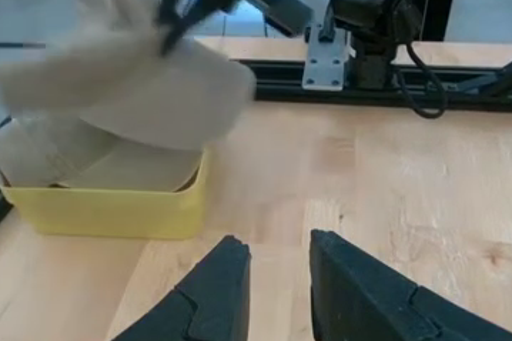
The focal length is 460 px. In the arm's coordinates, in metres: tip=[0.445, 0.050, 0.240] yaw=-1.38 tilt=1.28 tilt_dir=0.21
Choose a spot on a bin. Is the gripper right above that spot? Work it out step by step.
Bin: at (107, 210)
Going straight down, the gripper lands: below the image
Error right in the image ≈ -0.134 m
Error up in the image ≈ 0.229 m
Image right, in the arm's axes = (cos(yaw), sin(yaw)) = (cos(-1.38), sin(-1.38)) = (0.190, -0.982)
Image up, in the arm's axes = (-sin(yaw), cos(yaw)) = (0.982, 0.190)
Move = error right × image right + error up × image up = -0.134 × (0.190, -0.982) + 0.229 × (0.982, 0.190) = (0.199, 0.175) m
Target = tip + move = (0.445, 0.050) + (0.199, 0.175) = (0.644, 0.225) m
Length of the move = √(0.199² + 0.175²) = 0.265 m
Lined up (within 0.02 m)? 0.265 ≥ 0.02, so no
